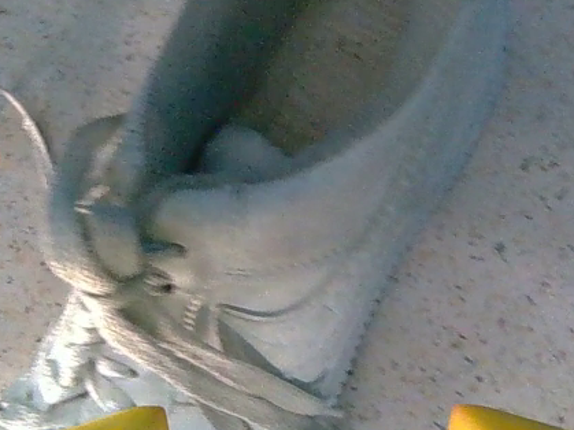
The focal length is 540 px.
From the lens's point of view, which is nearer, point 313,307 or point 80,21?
point 313,307

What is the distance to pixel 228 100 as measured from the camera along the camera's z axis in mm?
157

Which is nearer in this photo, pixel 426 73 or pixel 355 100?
pixel 426 73

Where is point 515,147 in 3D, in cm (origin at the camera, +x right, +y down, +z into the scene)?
(8.3, -2.5, 19.3)

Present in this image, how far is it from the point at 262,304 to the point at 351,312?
0.035 metres

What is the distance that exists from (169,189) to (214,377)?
53mm

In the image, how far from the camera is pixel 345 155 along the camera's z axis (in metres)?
0.121

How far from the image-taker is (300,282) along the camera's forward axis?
0.426 ft

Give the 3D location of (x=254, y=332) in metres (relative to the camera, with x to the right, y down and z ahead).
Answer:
(-0.008, 0.030, 0.136)

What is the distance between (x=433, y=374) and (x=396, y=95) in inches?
4.58

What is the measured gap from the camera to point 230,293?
4.88 inches

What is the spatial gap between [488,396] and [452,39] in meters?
0.132

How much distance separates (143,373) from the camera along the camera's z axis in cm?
14.7

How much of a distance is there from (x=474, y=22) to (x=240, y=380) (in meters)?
0.104

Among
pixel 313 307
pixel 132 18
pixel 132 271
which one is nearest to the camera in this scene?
pixel 132 271

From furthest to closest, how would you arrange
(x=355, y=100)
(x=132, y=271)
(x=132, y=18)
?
(x=132, y=18) → (x=355, y=100) → (x=132, y=271)

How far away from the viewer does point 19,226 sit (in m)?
0.256

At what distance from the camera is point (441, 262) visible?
19.7cm

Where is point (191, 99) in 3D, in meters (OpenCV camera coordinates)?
(-0.024, -0.029, 0.137)

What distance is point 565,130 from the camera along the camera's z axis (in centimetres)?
18.8

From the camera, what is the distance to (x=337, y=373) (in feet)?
0.580

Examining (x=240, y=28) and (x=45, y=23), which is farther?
(x=45, y=23)

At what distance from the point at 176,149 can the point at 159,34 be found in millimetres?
130
